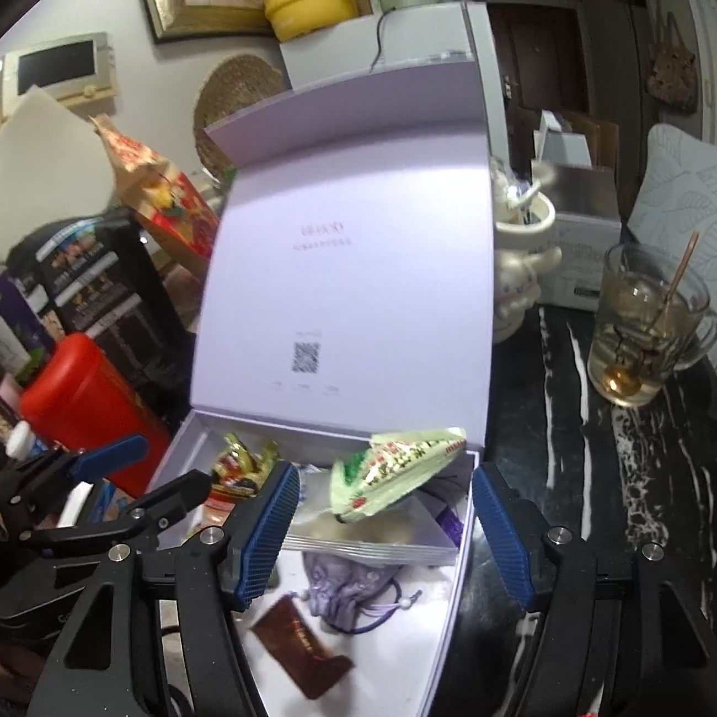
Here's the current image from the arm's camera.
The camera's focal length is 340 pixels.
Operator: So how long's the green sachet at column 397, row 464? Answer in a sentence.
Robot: Measured along its longest side, the green sachet at column 397, row 464 is about 70 millimeters.
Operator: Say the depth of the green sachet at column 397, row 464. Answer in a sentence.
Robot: The picture puts the green sachet at column 397, row 464 at a depth of 163 millimeters.
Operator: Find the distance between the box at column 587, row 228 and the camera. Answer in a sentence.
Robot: The box at column 587, row 228 lies at roughly 246 millimeters from the camera.
